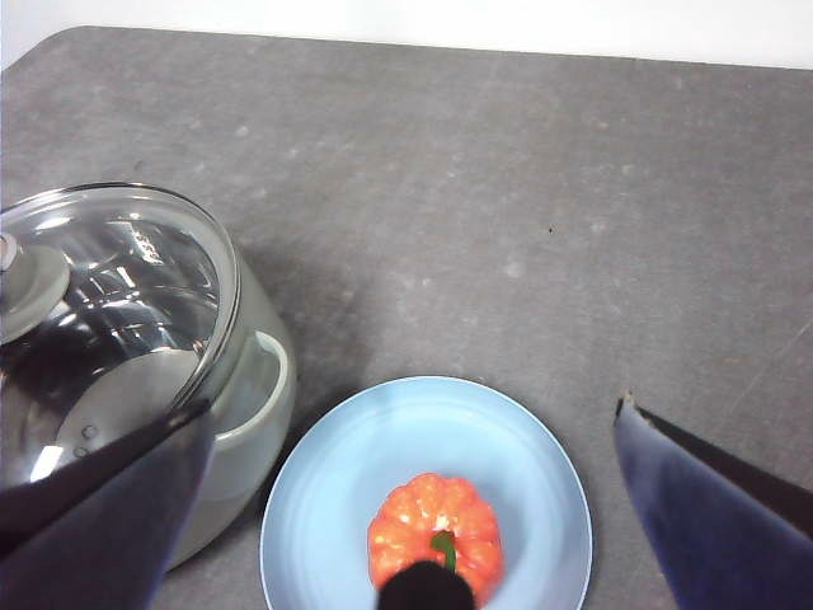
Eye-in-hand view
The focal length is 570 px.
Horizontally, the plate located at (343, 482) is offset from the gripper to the left.
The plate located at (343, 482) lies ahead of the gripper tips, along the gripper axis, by 20.5 centimetres.
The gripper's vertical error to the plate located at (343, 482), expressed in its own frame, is 18.3 centimetres down.
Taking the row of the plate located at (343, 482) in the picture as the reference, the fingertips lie above it.
